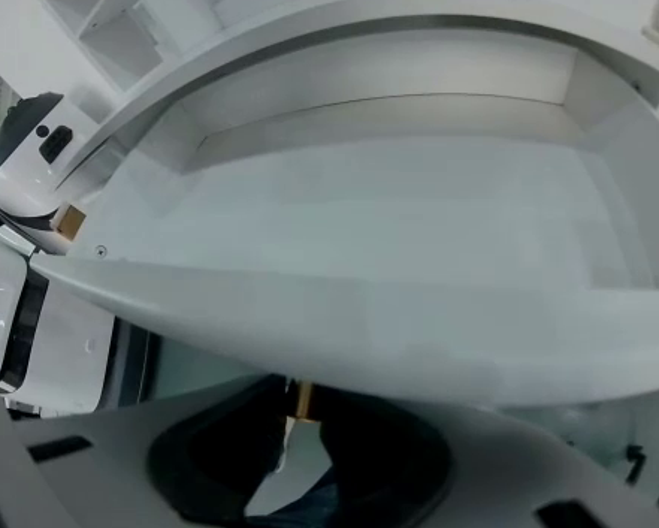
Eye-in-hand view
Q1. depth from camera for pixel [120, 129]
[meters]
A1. The camera is 0.192 m from pixel [120, 129].

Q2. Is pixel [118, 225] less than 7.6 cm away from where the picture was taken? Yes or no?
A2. No

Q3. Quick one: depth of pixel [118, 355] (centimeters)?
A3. The depth is 72.1 cm.

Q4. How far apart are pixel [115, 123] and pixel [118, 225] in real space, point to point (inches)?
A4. I'd say 4.6 in.

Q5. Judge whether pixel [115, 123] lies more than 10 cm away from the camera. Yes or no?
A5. Yes

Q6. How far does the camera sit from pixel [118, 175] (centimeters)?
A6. Depth: 19.8 cm.

